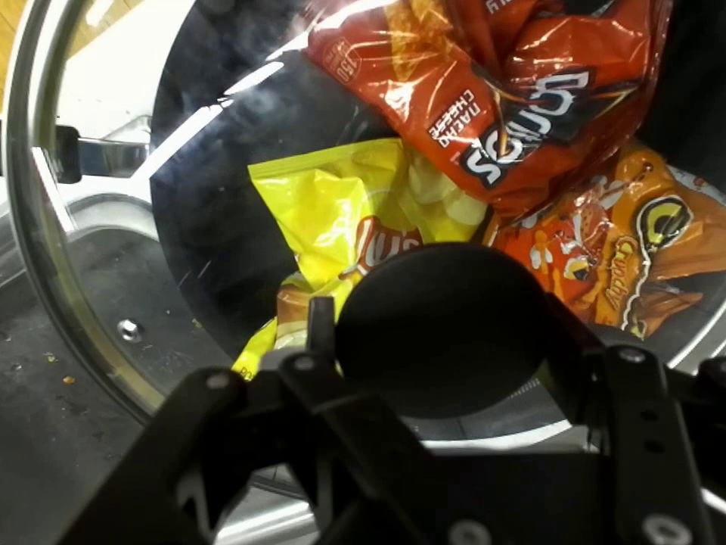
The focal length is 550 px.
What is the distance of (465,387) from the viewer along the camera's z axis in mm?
155

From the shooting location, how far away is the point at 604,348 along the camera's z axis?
0.134 meters

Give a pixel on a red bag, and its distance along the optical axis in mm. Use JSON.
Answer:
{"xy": [508, 99], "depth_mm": 230}

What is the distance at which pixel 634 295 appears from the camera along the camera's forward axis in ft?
0.834

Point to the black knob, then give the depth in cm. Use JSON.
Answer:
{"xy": [440, 326], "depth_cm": 15.0}

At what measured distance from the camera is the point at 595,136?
0.783 ft

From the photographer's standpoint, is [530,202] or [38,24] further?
[530,202]

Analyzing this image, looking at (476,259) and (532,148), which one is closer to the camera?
(476,259)

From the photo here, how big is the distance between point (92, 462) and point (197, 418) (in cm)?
56.2

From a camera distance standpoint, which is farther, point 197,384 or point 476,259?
point 476,259

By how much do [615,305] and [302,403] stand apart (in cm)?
19.5

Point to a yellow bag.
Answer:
(327, 220)

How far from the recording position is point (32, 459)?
1.773 feet

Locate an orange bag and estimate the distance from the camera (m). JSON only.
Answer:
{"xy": [622, 250], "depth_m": 0.254}

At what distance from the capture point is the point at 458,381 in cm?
15.4

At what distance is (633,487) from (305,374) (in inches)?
2.52

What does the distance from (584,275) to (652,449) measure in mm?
179

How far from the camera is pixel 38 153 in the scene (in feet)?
0.585

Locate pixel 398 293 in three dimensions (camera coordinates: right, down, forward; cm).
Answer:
(0.9, 0.5, 14.8)

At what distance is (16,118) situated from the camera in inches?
6.78

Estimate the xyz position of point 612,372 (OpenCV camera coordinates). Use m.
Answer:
(0.053, 0.021, 0.121)
